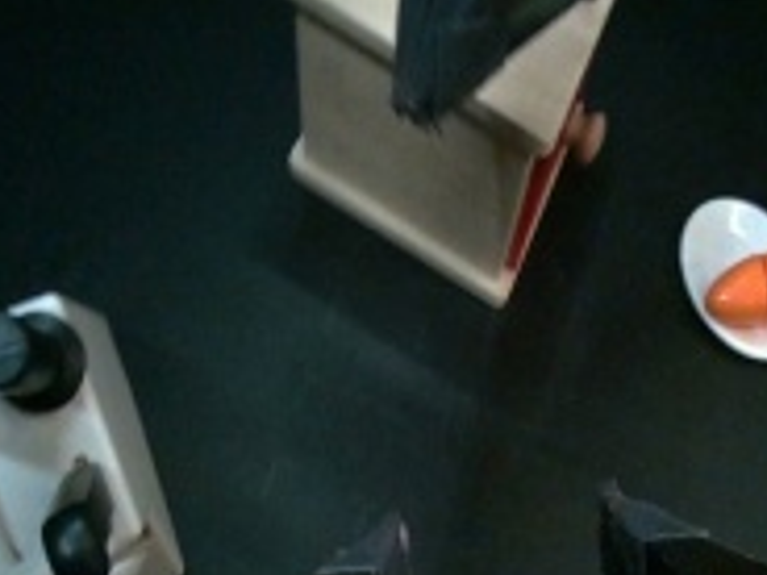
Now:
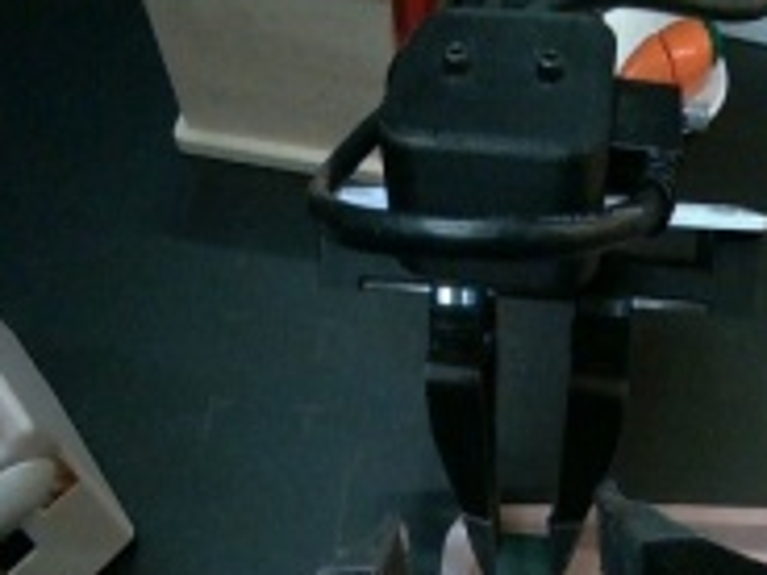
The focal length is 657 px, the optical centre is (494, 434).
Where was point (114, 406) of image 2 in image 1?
[185, 427]
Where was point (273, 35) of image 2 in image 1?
[411, 132]
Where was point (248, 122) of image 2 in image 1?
[363, 182]
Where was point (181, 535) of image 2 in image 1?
out of view
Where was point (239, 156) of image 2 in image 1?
[346, 207]
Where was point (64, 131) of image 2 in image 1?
[183, 108]
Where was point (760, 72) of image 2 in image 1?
out of view
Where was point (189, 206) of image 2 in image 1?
[290, 240]
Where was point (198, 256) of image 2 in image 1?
[289, 298]
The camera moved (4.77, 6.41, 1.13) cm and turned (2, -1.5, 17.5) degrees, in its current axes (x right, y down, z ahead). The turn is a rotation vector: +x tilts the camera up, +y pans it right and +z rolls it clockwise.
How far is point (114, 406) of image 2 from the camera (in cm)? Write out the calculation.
In image 1: (185, 427)
Lens distortion: small
Corrected for the turn = (185, 427) rotated by (-2, 1.5, -17.5) degrees = (220, 539)
Shift in y = 539 − 406 = 133 px
Pixels from centre = 539 − 434 = 105 px
Depth = (focal length × move down − pixels from centre × move ahead) ÷ shift = (657 × 6.41 − 105 × 1.13) ÷ 133 = (4211.37 − 118.65) ÷ 133 = 4092.72 ÷ 133 = 30.8 cm
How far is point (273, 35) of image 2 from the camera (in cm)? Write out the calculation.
In image 1: (411, 132)
Lens distortion: small, but non-square pixels can throw off triangulation
Depth ≈ 33.2 cm
